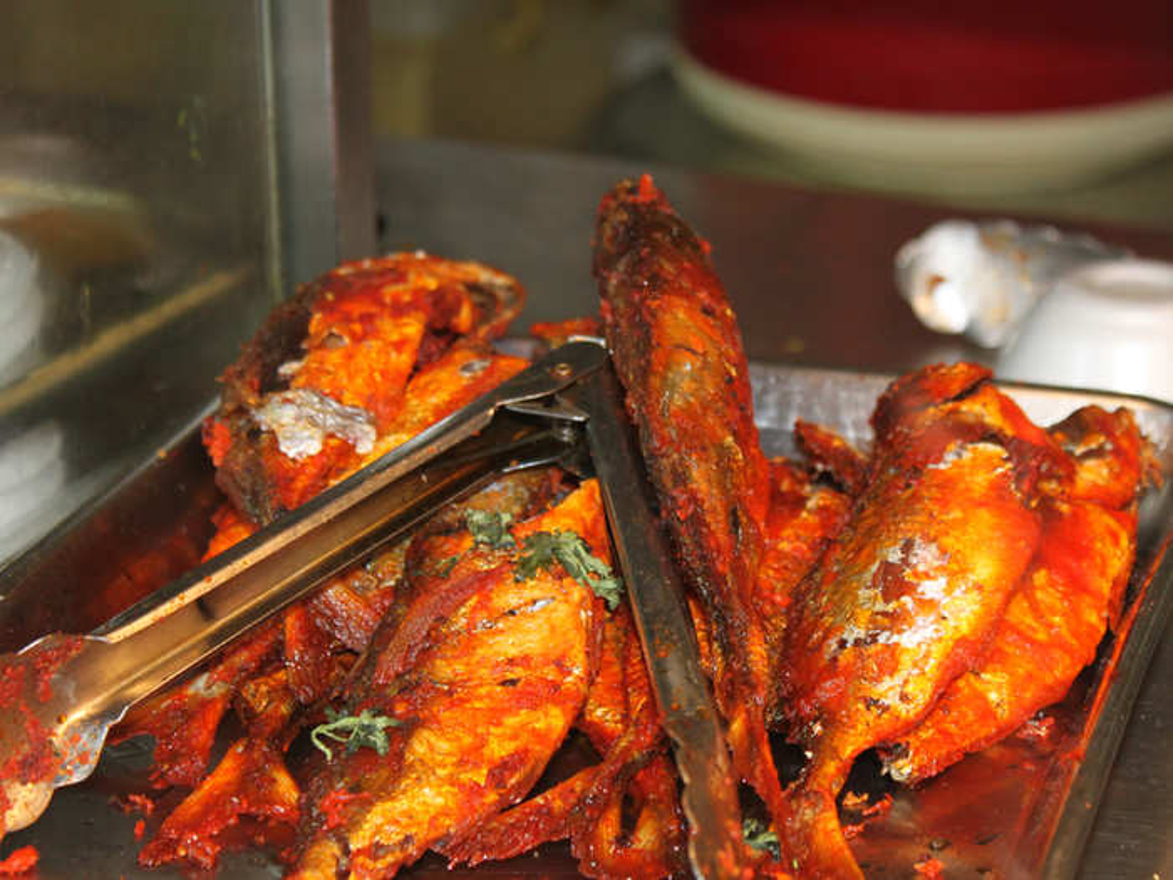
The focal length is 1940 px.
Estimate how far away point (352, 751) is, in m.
0.54
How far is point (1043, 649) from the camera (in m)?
0.60
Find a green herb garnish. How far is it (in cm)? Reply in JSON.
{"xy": [570, 562], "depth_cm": 57.9}
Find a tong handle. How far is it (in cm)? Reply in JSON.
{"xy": [319, 543], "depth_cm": 58.3}
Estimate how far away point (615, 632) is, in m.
0.61
